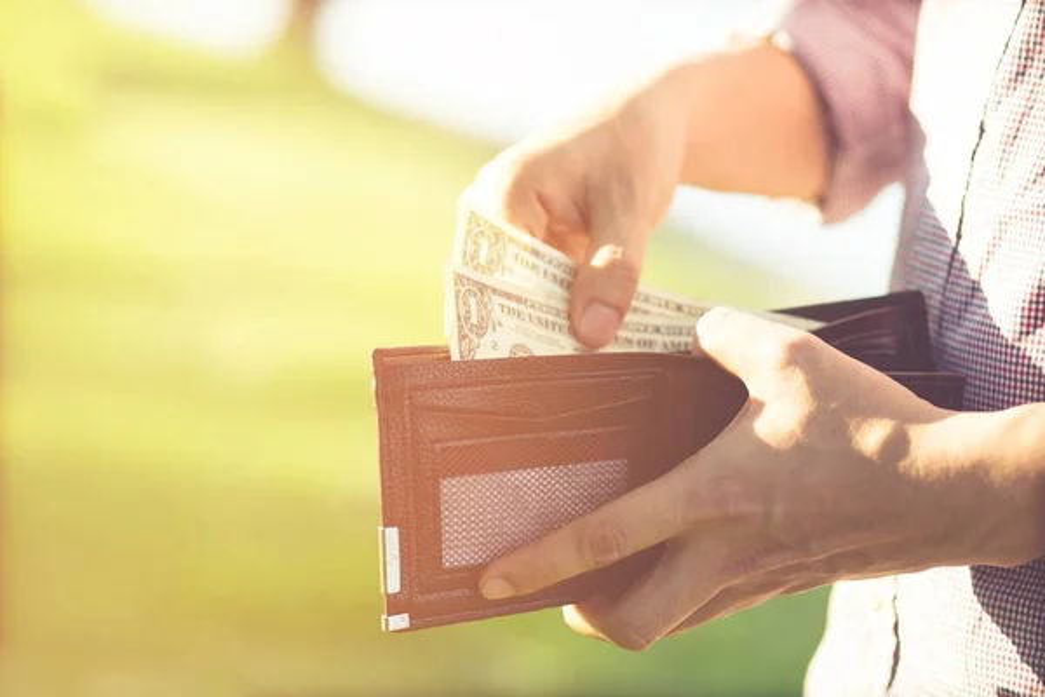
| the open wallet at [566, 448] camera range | 0.558 metres |
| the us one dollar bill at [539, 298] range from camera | 0.630 metres |
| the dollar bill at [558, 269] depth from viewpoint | 0.637 metres |
